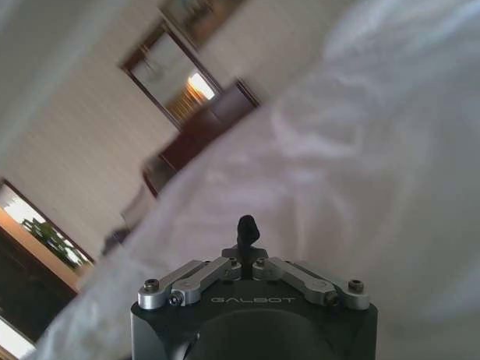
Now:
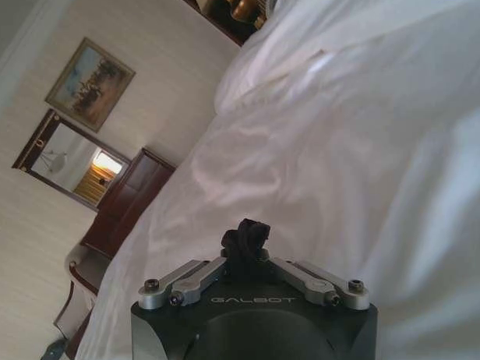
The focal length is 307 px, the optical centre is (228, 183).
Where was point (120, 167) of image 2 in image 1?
[211, 92]
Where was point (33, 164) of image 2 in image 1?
[134, 68]
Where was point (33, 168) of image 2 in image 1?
[133, 72]
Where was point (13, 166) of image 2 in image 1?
[117, 64]
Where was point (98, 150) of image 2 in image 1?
[195, 70]
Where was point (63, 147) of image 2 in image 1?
[165, 60]
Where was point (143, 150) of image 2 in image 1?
[236, 80]
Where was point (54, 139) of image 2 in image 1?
[158, 48]
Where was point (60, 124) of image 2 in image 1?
[166, 34]
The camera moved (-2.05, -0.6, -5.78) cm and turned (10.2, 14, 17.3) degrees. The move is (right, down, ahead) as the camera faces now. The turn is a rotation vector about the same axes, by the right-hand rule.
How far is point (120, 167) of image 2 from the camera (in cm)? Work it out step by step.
Same point in image 1: (211, 92)
Lens distortion: small
Without the rotation = (211, 92) rotated by (-10.2, -14, -17.3) degrees = (117, 166)
Disparity in x = 117 - 120 = -3 px, too small to triangulate
Depth ≈ 338.7 cm
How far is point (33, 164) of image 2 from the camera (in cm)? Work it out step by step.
Same point in image 1: (134, 68)
Lens distortion: small
Without the rotation = (134, 68) rotated by (-10.2, -14, -17.3) degrees = (25, 163)
Disparity in x = 25 - 33 = -8 px, too small to triangulate
Depth ≈ 320.8 cm
